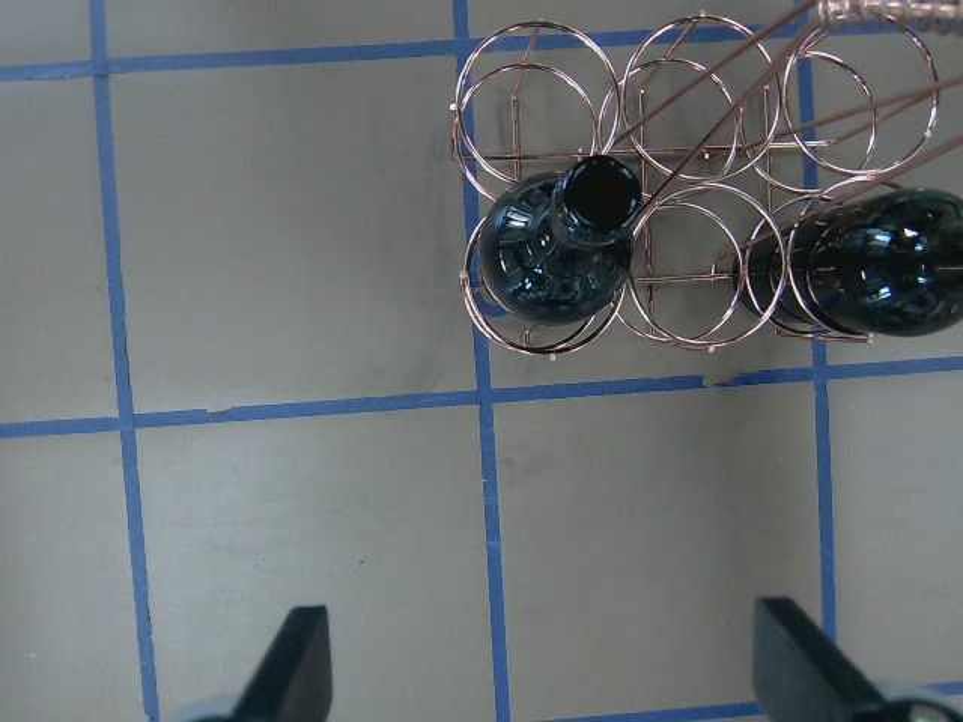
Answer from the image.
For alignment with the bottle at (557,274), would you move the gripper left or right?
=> right
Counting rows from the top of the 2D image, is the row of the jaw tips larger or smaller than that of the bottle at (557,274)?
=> larger
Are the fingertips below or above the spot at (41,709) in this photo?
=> above
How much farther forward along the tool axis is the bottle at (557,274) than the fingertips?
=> approximately 0.154 m
